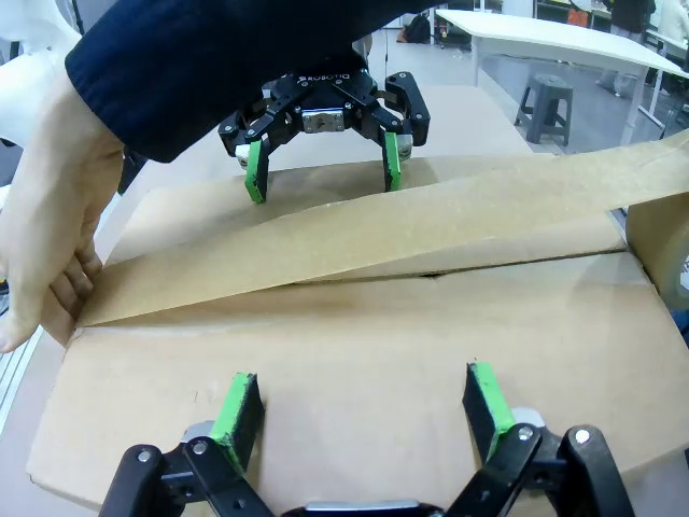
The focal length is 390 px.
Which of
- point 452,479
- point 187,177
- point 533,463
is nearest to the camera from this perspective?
point 533,463

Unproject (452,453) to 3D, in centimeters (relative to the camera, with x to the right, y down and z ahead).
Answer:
(4.1, 7.2, 13.5)

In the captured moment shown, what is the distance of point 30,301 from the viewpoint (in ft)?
0.52

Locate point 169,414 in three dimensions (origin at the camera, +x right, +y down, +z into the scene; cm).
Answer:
(-8.0, 6.7, 15.7)

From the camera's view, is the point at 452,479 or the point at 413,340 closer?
the point at 452,479

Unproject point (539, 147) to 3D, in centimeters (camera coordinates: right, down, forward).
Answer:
(121.9, -75.2, 215.4)

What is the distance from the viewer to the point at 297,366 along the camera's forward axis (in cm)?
17.1

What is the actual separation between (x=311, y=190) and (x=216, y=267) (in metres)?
0.10

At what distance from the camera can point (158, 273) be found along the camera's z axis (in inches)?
8.34

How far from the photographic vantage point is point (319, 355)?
0.17 m

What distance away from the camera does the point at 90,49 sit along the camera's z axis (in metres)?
0.13

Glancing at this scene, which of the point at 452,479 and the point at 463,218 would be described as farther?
the point at 463,218

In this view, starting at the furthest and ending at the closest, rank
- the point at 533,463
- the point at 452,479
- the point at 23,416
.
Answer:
the point at 23,416 → the point at 452,479 → the point at 533,463

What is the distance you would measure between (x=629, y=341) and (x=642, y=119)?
11.553ft

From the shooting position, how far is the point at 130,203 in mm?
483

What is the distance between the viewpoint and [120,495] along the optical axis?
0.08 m

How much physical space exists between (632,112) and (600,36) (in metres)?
0.41

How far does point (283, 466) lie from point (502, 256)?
0.517ft

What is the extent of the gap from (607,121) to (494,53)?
1.99 meters

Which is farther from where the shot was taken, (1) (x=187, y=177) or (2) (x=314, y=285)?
(1) (x=187, y=177)

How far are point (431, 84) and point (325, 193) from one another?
3169mm

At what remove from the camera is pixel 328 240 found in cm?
19.3

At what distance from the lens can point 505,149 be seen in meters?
0.50
